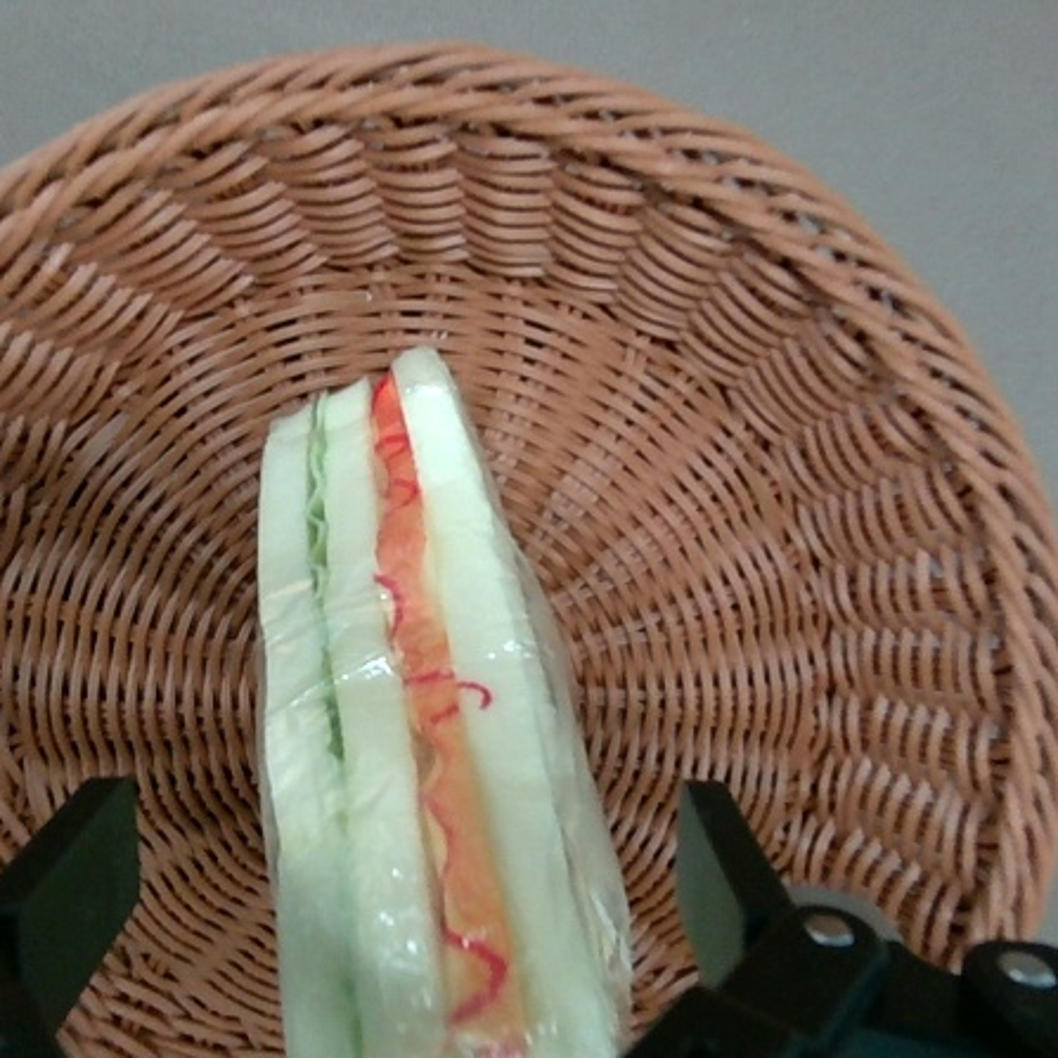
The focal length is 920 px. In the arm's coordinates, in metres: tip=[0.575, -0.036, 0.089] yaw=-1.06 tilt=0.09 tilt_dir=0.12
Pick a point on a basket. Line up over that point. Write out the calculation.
Basket: pixel (777, 507)
Where the gripper would land: (414, 796)
Offset right in the picture: about 0.093 m
Offset up in the picture: about 0.043 m
Picture right, in the arm's axes = (cos(yaw), sin(yaw)) = (cos(-1.06), sin(-1.06)) = (0.489, -0.872)
Picture up, in the arm's axes = (-sin(yaw), cos(yaw)) = (0.872, 0.489)
Move = offset right * picture right + offset up * picture up = 0.093 * (0.489, -0.872) + 0.043 * (0.872, 0.489) = (0.083, -0.060) m
New position = tip + move = (0.575, -0.036) + (0.083, -0.060) = (0.658, -0.096) m
Distance to move = sqrt(0.083^2 + (-0.060)^2) = 0.102 m
Lined up to begin with (within 0.02 m)? 0.102 >= 0.02, so no
